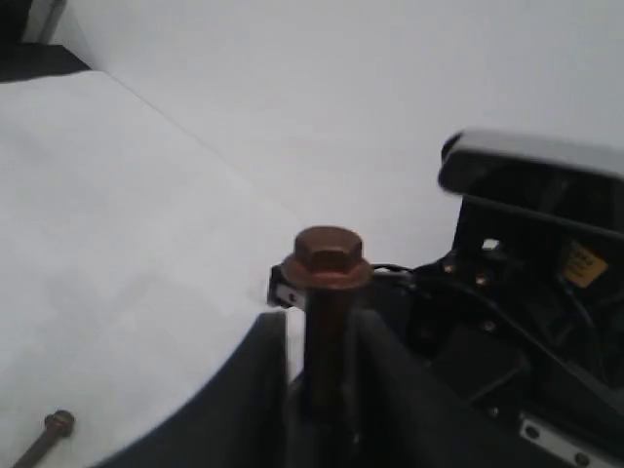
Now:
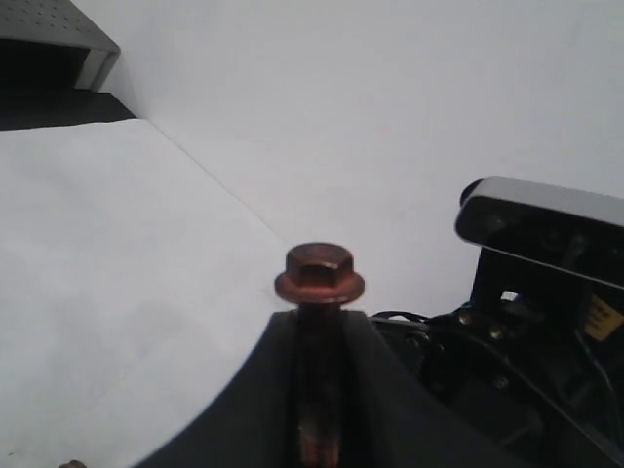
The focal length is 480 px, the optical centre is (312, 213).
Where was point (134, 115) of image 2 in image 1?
[88, 67]
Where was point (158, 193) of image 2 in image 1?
[122, 148]
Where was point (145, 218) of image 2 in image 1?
[111, 175]
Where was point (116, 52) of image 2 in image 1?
[62, 1]
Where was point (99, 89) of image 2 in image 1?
[49, 41]
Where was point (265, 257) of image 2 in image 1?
[241, 208]
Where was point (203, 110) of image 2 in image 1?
[162, 58]
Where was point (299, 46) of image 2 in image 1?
out of view
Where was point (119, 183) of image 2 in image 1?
[79, 140]
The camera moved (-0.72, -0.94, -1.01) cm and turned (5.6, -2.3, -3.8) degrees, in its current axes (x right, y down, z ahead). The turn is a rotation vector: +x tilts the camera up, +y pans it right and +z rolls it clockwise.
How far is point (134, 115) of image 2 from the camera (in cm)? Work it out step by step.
Same point in image 1: (88, 67)
Lens distortion: small
Corrected for the turn = (88, 67) rotated by (-5.6, 2.3, 3.8) degrees = (125, 106)
Shift in x = 125 - 134 = -9 px, too small to triangulate
Depth by eye: about 71.5 cm
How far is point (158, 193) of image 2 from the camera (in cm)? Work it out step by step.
Same point in image 1: (122, 148)
Lens distortion: small
Corrected for the turn = (122, 148) rotated by (-5.6, 2.3, 3.8) degrees = (149, 184)
Shift in x = 149 - 158 = -9 px, too small to triangulate
Depth by eye: about 59.6 cm
